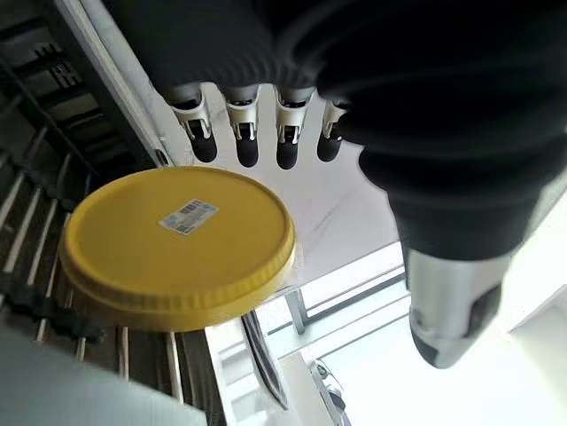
Pixel column 343, row 178 lies at roughly 76.5 cm from the camera.
Along the camera's viewing axis, pixel column 257, row 249 is 20.5 cm out.
The real-world distance between pixel column 136, row 146 and pixel column 343, row 178 is approximately 54.6 cm.
The distance between the lens and pixel column 515, row 208 is 5.8 cm.
